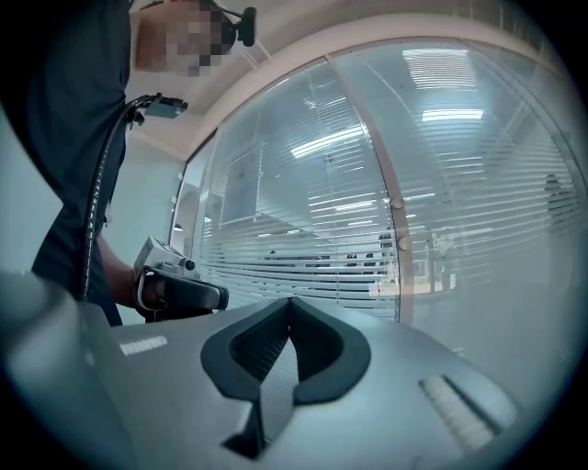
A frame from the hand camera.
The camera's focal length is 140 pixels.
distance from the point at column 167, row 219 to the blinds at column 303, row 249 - 1840 mm
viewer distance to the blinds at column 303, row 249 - 431 mm
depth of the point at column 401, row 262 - 262 mm
